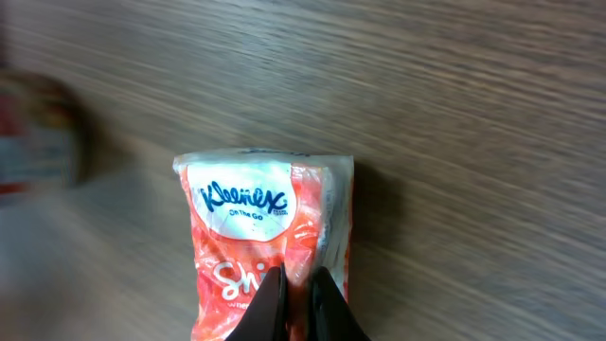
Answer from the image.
Prompt: Please give distance of the spot at (591, 278) from the tissue pack seen at (270, 227).
Response: 8.6 centimeters.

Prompt: Find the depth of the tissue pack seen at (270, 227).
Response: 9.2 centimeters.

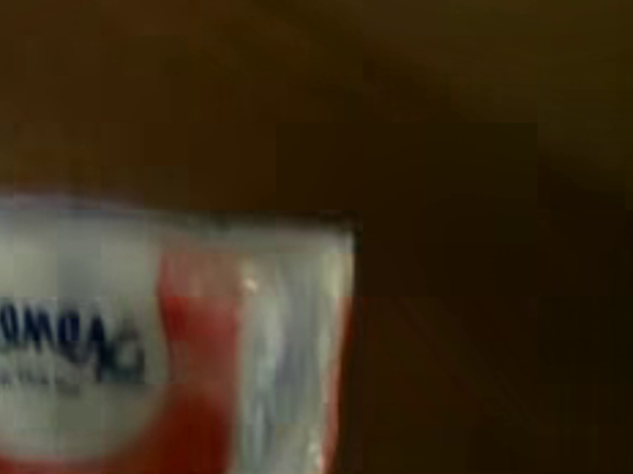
Prompt: Please give distance of the spot at (533, 464) from the Kleenex tissue pack seen at (107, 415).
Response: 51.7 centimeters.

Prompt: Find the depth of the Kleenex tissue pack seen at (107, 415).
Response: 8.9 centimeters.

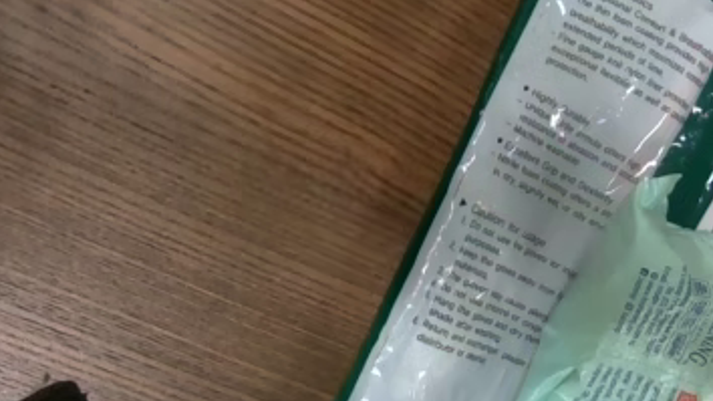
Prompt: Please give distance of the spot at (236, 138) from the green pack seen at (657, 226).
Response: 10.8 centimeters.

Prompt: Find the depth of the green pack seen at (657, 226).
Response: 13.9 centimeters.

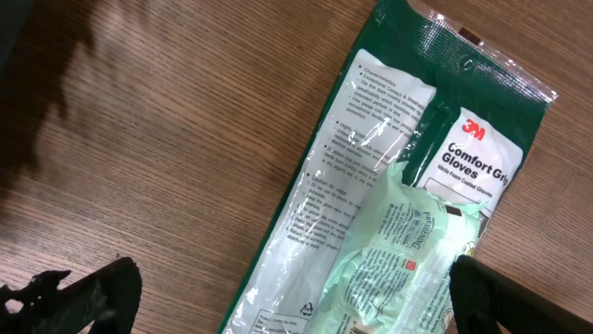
Prompt: Please give distance of the pack seen at (372, 139) from the spot at (179, 295).
Response: 14.9 centimeters.

Prompt: Find the depth of the pack seen at (372, 139).
Response: 18.1 centimeters.

